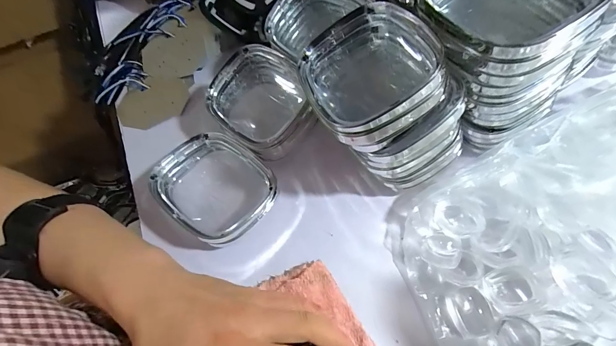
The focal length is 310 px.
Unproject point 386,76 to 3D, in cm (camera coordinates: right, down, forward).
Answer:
(7.7, -9.6, 30.6)

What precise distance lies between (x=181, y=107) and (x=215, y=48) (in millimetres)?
109

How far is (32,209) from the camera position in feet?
0.84

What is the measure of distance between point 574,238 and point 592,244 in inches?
0.52

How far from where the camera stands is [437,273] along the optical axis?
0.969 ft

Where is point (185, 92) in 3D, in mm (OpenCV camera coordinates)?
(-173, -114, 439)

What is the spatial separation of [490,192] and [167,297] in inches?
11.50

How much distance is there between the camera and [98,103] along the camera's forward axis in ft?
1.41

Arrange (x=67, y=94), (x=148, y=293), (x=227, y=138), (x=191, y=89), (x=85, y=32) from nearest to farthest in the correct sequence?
(x=148, y=293) → (x=227, y=138) → (x=191, y=89) → (x=85, y=32) → (x=67, y=94)

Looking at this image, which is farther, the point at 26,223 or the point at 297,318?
the point at 26,223

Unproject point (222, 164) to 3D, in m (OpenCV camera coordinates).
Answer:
(-0.101, -0.010, 0.364)

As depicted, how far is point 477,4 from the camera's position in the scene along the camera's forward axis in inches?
11.49

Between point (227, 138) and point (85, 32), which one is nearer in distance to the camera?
point (227, 138)

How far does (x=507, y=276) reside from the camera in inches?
11.11

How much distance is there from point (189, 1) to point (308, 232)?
0.40 meters

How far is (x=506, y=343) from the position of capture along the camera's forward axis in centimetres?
25.8

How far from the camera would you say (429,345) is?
10.54 inches

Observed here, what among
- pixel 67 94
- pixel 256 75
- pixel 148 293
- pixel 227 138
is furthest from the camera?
pixel 67 94

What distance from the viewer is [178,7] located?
18.97 inches

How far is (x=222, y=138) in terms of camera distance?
1.131 feet

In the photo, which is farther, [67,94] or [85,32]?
[67,94]

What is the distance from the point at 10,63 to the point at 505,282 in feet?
3.41

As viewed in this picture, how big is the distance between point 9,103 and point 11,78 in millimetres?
63
